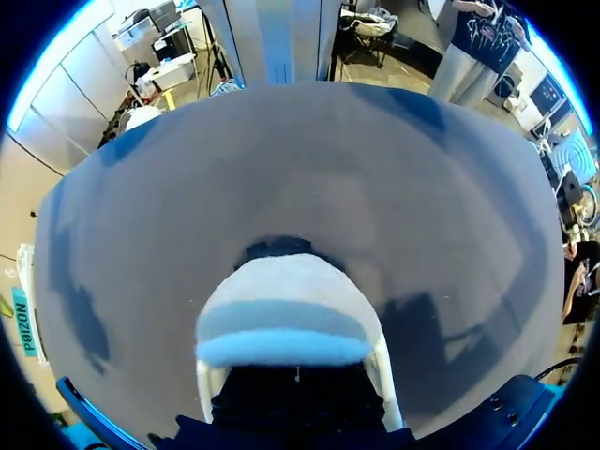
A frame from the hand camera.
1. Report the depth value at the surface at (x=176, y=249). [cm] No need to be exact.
16 cm, roughly.
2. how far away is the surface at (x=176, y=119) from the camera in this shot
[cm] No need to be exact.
20 cm, roughly.
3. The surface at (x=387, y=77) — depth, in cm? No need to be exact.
Roughly 129 cm from the viewpoint.
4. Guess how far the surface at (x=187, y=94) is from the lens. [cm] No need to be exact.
That's 127 cm.
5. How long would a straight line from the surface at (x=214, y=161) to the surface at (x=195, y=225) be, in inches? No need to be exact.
My estimate is 3 in.
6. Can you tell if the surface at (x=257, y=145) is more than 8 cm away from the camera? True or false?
True.
